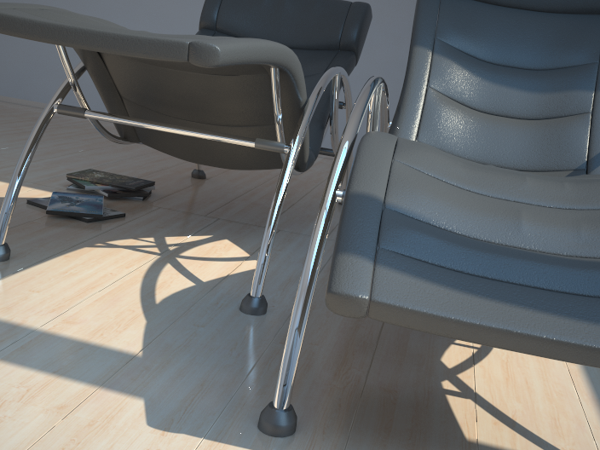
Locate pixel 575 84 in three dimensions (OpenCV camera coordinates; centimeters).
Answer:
(88, -45, 237)

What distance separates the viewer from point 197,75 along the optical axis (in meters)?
2.22

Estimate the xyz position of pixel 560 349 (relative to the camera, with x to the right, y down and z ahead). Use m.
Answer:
(0.40, 0.19, 1.15)

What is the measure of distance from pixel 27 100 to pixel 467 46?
160 inches

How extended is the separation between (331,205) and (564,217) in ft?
1.52

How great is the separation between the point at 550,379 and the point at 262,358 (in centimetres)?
73

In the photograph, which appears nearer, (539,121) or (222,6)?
(539,121)

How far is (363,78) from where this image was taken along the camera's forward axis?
5094 mm

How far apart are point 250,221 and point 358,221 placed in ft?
5.81

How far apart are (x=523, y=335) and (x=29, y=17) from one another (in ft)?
4.09

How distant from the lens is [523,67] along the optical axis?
97.0 inches

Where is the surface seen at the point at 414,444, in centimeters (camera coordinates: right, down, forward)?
(22, 42, 146)

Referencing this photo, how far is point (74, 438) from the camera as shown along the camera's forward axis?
1.32m

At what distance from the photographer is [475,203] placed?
4.78 ft

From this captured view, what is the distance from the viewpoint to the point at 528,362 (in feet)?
6.46

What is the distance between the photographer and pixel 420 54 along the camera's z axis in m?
2.44

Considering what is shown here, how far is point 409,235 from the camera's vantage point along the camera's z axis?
1322 millimetres

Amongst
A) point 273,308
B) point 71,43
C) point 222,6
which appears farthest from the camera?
point 222,6

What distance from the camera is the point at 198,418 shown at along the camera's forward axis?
145 cm

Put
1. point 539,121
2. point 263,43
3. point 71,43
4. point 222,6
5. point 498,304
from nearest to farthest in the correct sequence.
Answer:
point 498,304
point 71,43
point 263,43
point 539,121
point 222,6

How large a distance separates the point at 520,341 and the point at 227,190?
2590 mm

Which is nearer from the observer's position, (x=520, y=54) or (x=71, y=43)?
(x=71, y=43)

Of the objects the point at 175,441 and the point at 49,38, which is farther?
the point at 49,38
